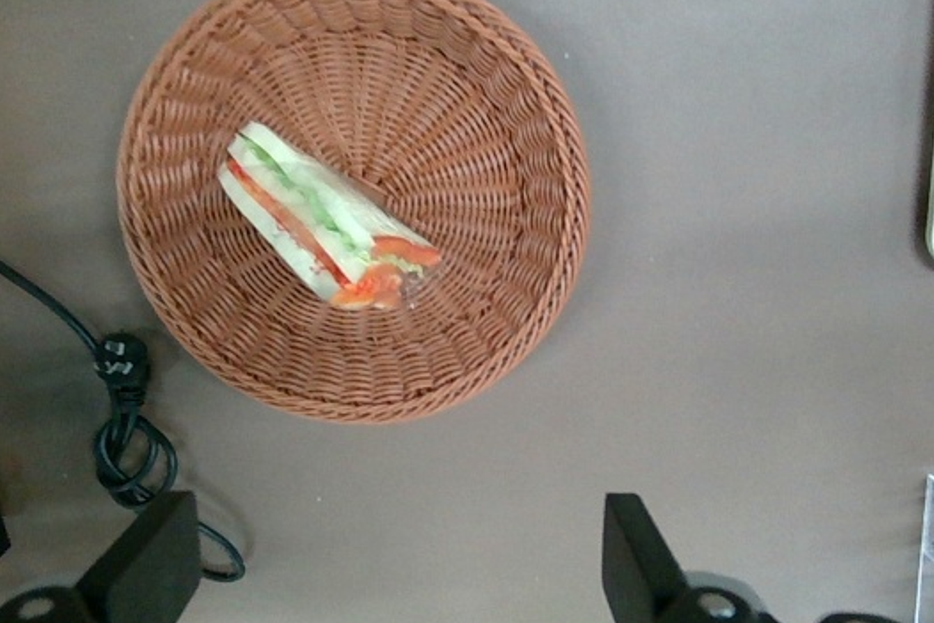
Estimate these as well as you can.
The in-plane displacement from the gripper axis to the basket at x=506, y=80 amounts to 44 mm to the right and 131 mm up.
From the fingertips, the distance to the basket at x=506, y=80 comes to 317 mm.
